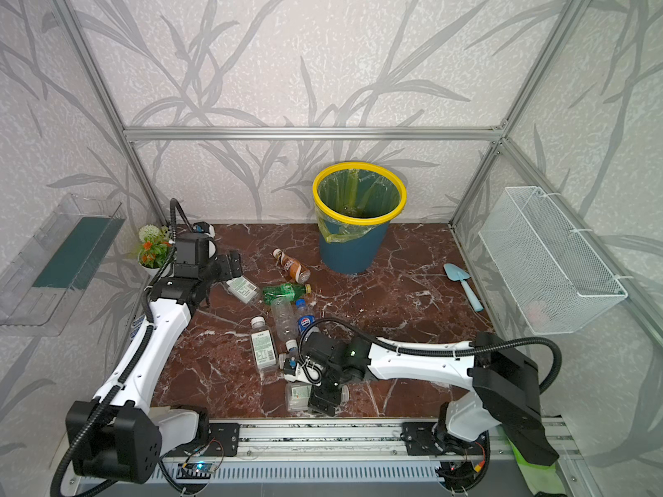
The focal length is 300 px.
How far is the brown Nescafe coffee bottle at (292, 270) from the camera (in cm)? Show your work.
True size: about 13.8 cm
Edge pixels: (276, 259), (307, 281)
Size in the image = sqrt((307 - 276)^2 + (281 - 259)^2) = 38 px
Distance = focal length * true size / size in the image = 300 * 13.8 / 38 = 108.9 cm
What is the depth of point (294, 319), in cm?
91.8
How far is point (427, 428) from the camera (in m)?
0.765
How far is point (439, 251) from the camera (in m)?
1.156
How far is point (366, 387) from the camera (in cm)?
83.5
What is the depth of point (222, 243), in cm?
118.2
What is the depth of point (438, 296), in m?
1.028
